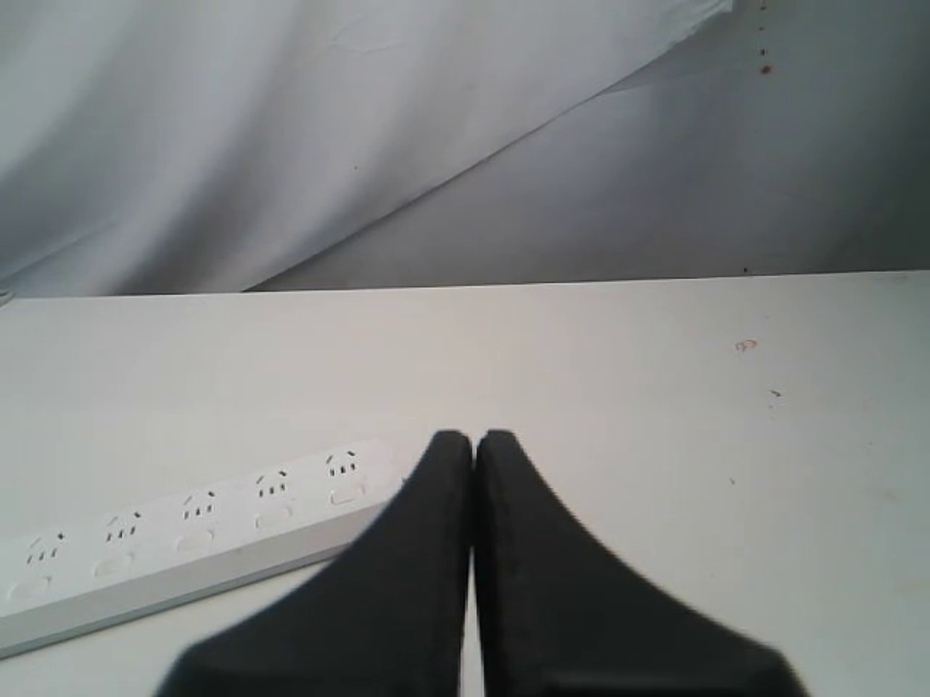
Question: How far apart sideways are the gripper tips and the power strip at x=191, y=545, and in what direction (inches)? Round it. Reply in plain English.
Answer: With respect to the gripper tips, the lateral displacement of the power strip at x=191, y=545 is 6in to the left.

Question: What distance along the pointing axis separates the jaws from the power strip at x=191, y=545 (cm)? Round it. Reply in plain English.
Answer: Looking down the gripper's axis, the fingertips are behind the power strip at x=191, y=545 by 23cm.

